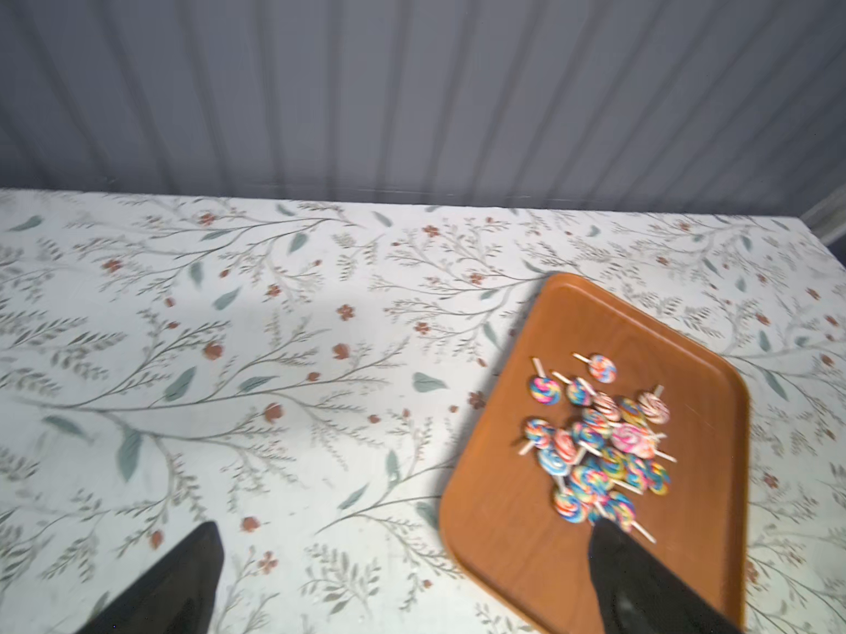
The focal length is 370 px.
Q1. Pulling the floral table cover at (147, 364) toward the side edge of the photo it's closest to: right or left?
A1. left

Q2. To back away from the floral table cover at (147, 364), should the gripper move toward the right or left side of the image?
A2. right

